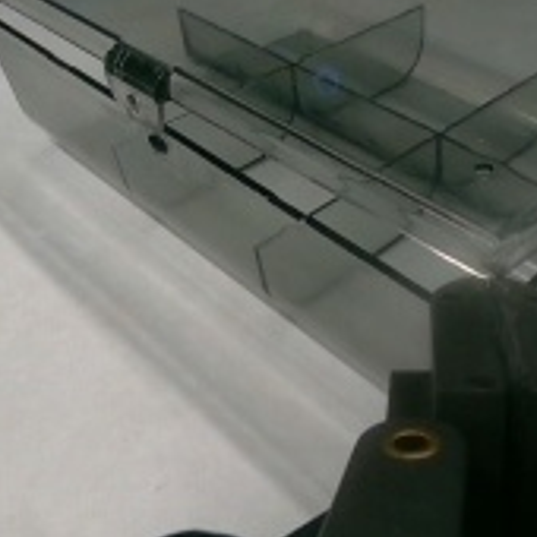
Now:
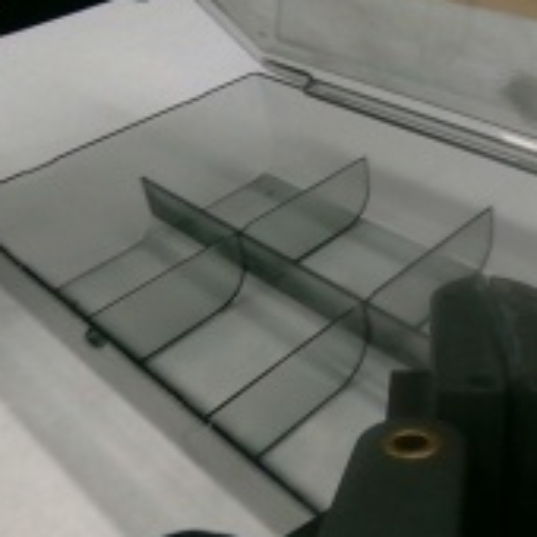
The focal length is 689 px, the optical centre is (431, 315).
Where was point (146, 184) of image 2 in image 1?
[183, 15]
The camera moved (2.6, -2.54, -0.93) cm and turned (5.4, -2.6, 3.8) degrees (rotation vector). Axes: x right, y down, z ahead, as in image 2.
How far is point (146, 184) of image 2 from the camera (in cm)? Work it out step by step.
In image 1: (183, 15)
Lens distortion: small
Corrected for the turn = (183, 15) rotated by (-5.4, 2.6, -3.8) degrees = (209, 108)
Parallax in y = 108 - 184 = -76 px
Pixels from centre = 108 - 315 = -207 px
Depth = (focal length * move down - pixels from centre * move ahead) / parallax = (689 * (-2.54) - (-207) * (-0.93)) / (-76) = (-1750.06 - 192.51) / (-76) = -1942.57 / (-76) = 25.6 cm
